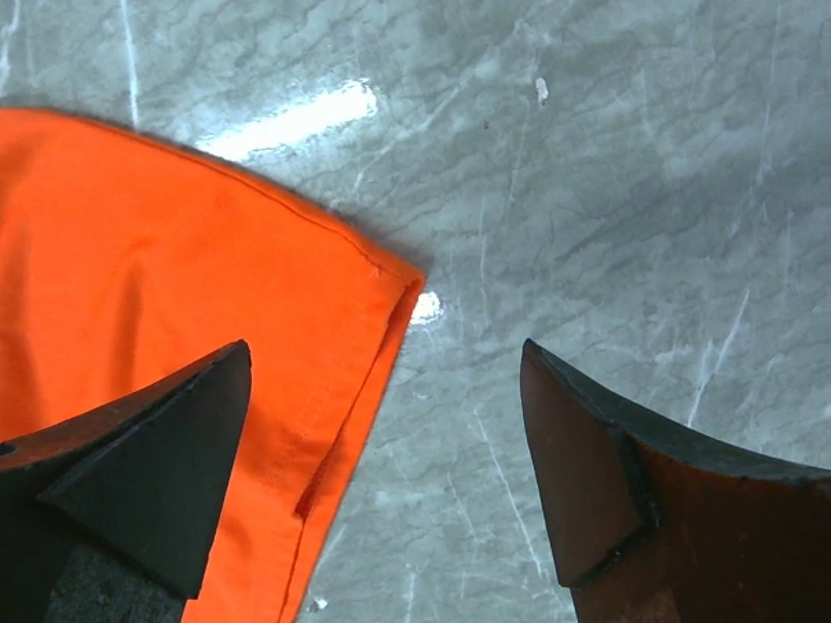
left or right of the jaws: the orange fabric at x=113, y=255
It's left for the orange fabric.
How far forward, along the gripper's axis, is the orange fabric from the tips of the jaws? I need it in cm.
7.8 cm.
